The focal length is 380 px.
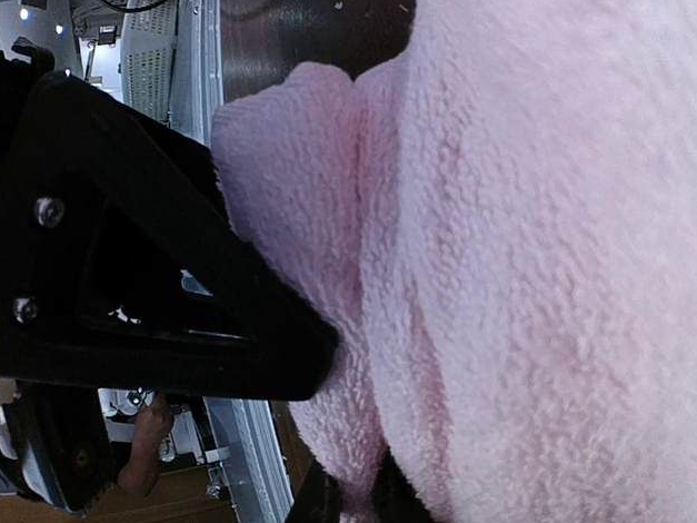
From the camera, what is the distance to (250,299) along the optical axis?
65mm

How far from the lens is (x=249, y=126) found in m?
0.07

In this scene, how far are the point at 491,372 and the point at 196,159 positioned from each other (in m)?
0.11

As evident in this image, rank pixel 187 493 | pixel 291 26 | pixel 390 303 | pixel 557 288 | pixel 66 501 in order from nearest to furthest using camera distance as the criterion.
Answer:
pixel 557 288
pixel 390 303
pixel 66 501
pixel 291 26
pixel 187 493

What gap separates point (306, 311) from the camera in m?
0.07

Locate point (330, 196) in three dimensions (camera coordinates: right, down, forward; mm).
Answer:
(-3, -12, 69)

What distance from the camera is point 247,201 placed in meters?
0.07

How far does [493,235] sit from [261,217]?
4.4 cm

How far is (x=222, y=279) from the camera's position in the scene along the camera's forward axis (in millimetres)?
63

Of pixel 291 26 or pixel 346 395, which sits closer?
pixel 346 395

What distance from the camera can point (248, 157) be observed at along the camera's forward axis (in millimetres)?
73

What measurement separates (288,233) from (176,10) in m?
0.80

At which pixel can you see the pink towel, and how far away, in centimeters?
[526,274], 4.7 centimeters

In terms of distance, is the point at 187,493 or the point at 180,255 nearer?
the point at 180,255

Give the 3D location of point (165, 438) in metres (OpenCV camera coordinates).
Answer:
(-0.456, 0.439, 0.789)

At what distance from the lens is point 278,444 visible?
0.21m

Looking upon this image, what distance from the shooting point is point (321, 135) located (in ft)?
0.23

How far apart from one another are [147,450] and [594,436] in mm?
976
